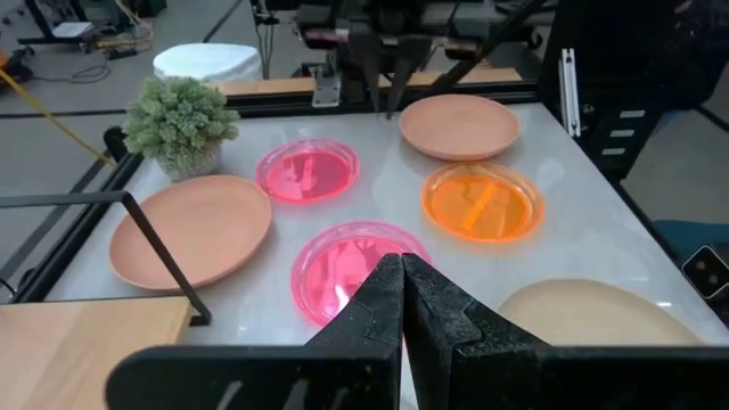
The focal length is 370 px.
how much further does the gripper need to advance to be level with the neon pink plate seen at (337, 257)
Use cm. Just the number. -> 30.3
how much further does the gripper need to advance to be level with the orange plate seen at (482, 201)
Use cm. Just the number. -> 38.5
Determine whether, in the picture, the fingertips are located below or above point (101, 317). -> Above.
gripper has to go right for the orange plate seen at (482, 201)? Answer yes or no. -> Yes.
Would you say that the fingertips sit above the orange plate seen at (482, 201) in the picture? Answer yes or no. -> No.
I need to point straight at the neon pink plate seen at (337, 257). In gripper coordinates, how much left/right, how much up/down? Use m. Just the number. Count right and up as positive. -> [-0.047, -0.152]
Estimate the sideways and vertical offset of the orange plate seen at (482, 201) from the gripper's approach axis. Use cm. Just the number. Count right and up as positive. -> [14.6, -10.7]
